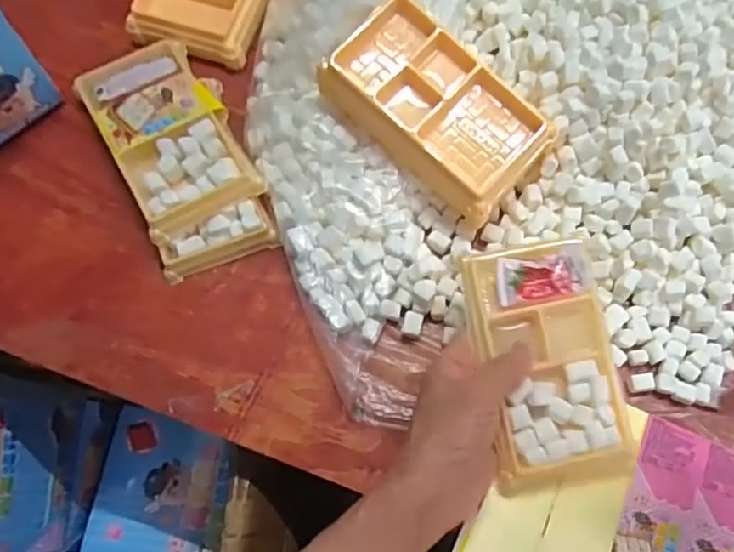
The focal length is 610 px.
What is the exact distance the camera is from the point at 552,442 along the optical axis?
0.325 meters

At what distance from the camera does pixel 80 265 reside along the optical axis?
455mm

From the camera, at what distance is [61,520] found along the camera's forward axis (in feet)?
2.026

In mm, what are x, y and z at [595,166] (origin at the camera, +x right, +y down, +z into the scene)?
(160, -75, 406)

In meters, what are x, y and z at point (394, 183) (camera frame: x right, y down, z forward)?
(0.023, -0.059, 0.416)

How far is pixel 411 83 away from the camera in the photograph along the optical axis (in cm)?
40.9

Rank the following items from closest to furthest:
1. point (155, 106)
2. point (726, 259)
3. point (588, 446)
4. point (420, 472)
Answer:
point (420, 472), point (588, 446), point (726, 259), point (155, 106)

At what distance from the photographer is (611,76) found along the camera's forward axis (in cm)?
39.9

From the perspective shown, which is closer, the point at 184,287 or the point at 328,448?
the point at 328,448

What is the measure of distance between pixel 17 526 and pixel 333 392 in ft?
1.063

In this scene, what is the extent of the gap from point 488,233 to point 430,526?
0.203m

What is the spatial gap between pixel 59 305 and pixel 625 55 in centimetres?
41.0

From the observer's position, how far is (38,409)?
591mm

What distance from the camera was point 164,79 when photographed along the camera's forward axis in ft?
1.530

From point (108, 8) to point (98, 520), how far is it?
1.459ft

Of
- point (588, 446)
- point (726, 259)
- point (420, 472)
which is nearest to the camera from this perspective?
point (420, 472)

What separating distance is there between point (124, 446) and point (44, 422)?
0.250ft

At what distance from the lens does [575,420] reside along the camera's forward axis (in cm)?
32.6

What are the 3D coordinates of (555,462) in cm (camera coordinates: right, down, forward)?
(10.8, 10.6, 32.1)

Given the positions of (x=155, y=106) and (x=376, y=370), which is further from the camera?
(x=155, y=106)

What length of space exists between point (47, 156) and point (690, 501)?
1.595 feet

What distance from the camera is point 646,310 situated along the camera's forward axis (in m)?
0.381
